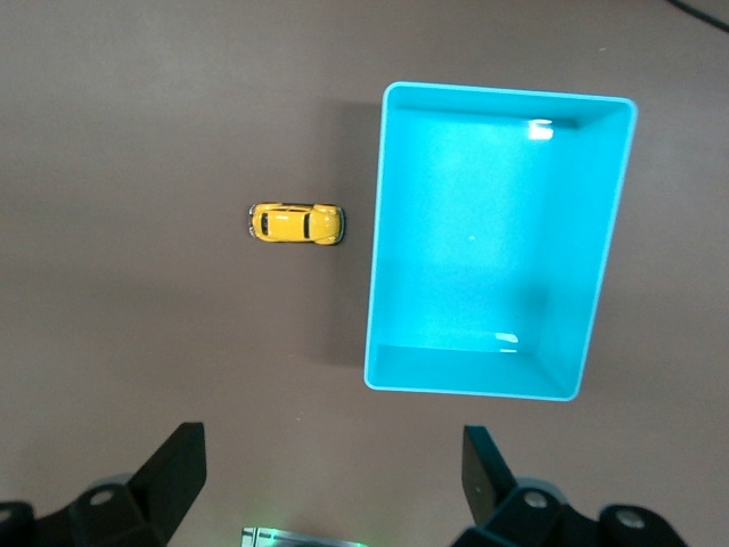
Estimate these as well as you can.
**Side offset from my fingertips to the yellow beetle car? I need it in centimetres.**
Left 6.6 cm

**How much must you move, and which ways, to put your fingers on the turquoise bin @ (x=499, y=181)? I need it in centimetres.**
Right 17.3 cm / up 12.9 cm / forward 37.9 cm

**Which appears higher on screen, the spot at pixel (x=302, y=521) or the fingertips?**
The fingertips

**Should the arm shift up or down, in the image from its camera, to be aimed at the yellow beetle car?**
Up

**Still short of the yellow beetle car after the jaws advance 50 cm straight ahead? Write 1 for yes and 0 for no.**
0

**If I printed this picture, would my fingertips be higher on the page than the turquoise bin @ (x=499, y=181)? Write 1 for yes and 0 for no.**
0

